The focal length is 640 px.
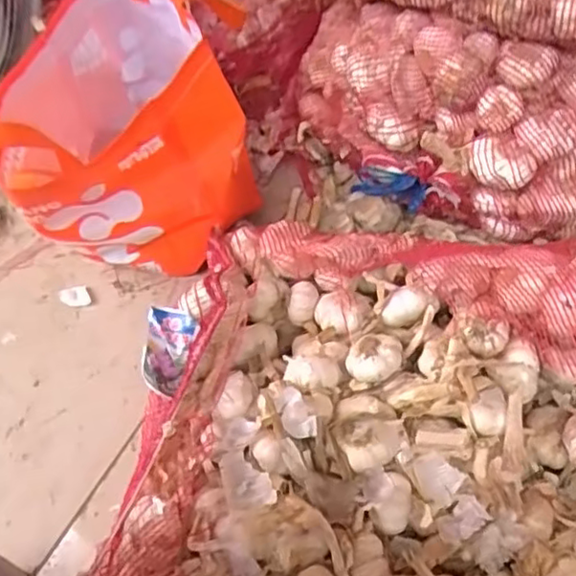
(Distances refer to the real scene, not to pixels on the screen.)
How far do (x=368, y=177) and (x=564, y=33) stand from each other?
0.235 m

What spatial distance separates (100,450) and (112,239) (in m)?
0.214

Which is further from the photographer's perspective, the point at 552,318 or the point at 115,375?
the point at 115,375

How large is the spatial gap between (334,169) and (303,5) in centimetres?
20.6

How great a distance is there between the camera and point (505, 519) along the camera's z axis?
0.494 metres

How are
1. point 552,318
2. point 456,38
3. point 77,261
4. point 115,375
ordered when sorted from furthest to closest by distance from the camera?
point 77,261, point 115,375, point 456,38, point 552,318

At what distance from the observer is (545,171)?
1.971 feet

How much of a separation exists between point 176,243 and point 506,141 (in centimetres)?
36.4

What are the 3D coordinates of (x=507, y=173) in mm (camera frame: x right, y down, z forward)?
(204, -106, 588)

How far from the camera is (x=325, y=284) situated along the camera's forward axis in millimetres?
612

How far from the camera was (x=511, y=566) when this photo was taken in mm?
497

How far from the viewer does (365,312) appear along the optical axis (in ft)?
1.944

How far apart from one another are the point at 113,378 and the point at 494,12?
1.675 feet

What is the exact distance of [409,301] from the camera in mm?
578

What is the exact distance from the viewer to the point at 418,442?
50.9cm

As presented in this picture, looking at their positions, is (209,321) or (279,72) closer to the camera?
(209,321)

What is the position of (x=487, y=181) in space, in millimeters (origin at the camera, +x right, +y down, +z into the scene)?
(188, -101, 597)

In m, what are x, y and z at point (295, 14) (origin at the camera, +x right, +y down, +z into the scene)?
(0.009, -0.346, 0.804)

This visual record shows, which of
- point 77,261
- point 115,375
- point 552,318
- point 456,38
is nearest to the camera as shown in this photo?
point 552,318

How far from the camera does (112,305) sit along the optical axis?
2.426 ft

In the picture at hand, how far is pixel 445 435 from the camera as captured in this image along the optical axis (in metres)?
0.504

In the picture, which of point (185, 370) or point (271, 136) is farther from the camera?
point (271, 136)

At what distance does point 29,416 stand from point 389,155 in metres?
0.459
